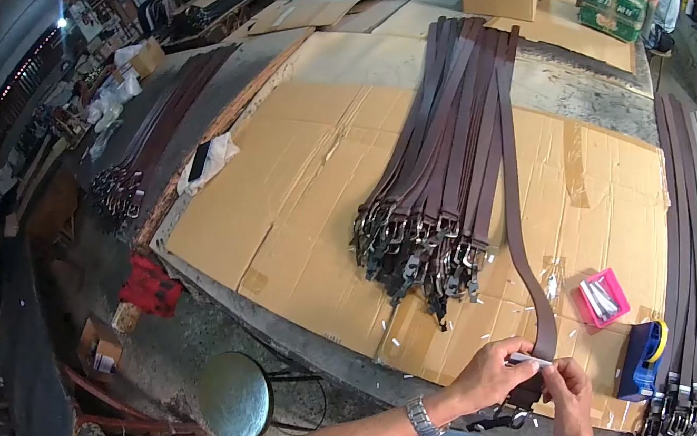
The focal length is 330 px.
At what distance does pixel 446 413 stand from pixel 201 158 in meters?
1.058

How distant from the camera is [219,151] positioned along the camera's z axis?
1012 millimetres

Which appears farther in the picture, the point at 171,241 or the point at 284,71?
the point at 284,71

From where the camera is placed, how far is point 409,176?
754 millimetres

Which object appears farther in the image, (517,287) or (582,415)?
(517,287)

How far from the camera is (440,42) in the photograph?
3.444 ft

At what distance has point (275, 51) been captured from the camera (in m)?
1.244

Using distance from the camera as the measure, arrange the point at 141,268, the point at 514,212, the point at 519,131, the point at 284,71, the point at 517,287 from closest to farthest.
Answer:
the point at 517,287 → the point at 514,212 → the point at 519,131 → the point at 141,268 → the point at 284,71

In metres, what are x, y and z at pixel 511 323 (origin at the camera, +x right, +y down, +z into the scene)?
(0.307, 0.202, 0.538)

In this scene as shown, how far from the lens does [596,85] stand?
795 mm

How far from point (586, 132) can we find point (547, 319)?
63.3 centimetres

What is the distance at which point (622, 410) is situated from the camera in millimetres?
361

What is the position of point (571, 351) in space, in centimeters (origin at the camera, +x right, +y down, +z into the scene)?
(41.3, 25.3, 46.8)

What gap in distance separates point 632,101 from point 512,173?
0.612m

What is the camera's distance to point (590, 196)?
606 mm

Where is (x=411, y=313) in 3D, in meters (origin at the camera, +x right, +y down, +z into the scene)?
(0.123, 0.191, 0.620)

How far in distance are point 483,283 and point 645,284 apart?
37.7 centimetres

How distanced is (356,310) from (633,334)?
1.957ft

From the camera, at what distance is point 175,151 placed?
1.170 meters

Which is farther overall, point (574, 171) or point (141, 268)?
point (141, 268)

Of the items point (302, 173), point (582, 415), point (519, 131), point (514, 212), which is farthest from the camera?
point (302, 173)

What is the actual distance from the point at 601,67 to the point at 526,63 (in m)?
0.302

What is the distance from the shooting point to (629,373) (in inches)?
15.43
